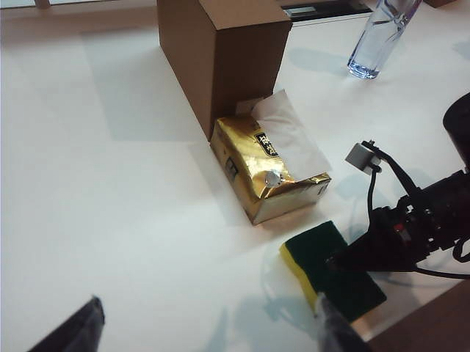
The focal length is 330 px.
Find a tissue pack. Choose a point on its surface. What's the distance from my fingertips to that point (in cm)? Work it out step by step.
Where the fingertips would meet: pixel (208, 310), depth ≈ 9.5 cm
Tissue pack: pixel (268, 192), depth ≈ 37.2 cm
Forward = object depth - fingertip depth = 37.2 - 9.5 = 27.7 cm
Right of the fingertips ≈ 4.0 cm
Down from the fingertips ≈ -2.0 cm
Distance = √(forward² + right² + down²) = √(27.7² + 4.0² + (-2.0)²) = 28.1 cm
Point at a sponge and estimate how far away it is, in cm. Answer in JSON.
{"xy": [353, 292], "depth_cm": 35.2}
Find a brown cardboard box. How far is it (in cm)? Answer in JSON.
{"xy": [222, 45], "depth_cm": 35.5}
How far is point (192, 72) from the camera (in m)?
0.452
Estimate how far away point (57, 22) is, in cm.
58.0
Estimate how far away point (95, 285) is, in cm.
34.1
